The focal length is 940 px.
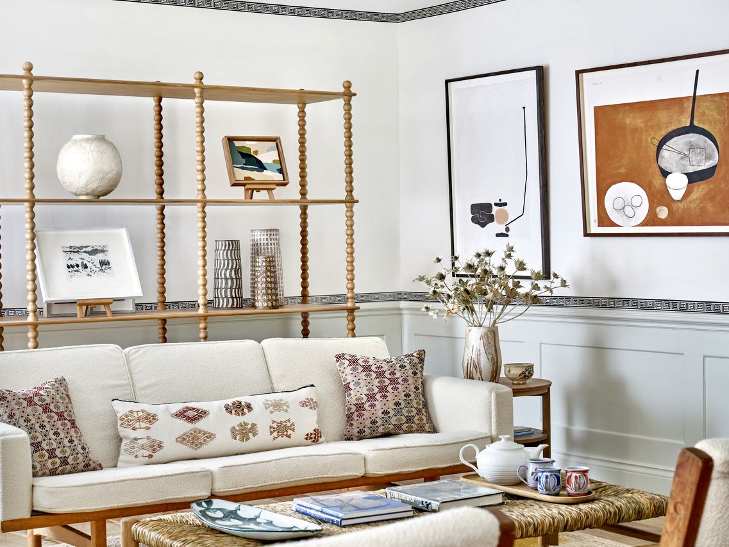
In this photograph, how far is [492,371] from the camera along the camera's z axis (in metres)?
4.48

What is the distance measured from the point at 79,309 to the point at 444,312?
1.97 meters

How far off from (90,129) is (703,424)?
3.26 metres

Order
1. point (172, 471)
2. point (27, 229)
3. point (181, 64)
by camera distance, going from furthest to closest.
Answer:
point (181, 64) > point (27, 229) > point (172, 471)

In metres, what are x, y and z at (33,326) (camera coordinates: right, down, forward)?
(-1.46, 0.23, 4.19)

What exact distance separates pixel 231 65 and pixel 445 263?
1.63 m

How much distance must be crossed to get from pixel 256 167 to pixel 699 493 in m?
3.90

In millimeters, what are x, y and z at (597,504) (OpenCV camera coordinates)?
(690, 685, 2789)

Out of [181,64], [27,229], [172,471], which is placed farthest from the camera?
[181,64]

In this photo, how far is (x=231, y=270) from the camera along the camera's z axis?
485 centimetres

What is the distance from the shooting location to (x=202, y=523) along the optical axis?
8.83 feet

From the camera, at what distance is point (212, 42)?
5.07 meters

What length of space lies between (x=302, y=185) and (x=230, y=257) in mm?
563

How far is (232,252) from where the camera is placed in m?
4.85

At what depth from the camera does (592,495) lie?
9.39 feet

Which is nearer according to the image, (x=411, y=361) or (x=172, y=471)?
(x=172, y=471)

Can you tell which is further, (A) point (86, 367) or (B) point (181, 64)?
(B) point (181, 64)

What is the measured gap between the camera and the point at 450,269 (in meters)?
5.30

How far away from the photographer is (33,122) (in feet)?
14.7

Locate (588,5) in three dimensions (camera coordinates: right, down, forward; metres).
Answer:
(1.11, -1.33, 4.67)

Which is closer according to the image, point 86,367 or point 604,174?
point 86,367

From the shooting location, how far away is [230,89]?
15.2ft

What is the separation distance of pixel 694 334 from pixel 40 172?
3.20 meters
